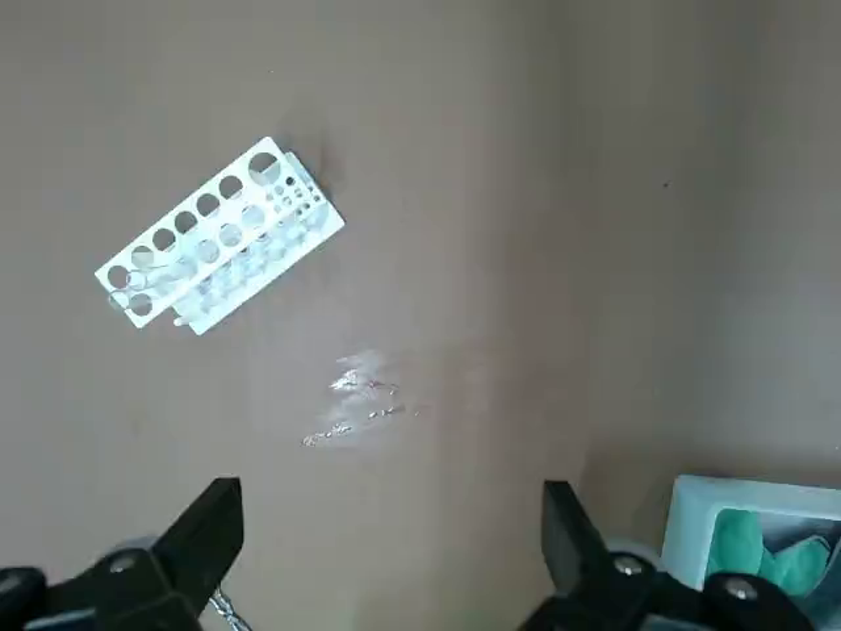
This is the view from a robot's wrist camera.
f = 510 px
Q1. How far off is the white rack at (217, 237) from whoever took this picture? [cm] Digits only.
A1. 48.5

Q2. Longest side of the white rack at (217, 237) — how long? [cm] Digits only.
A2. 23.8

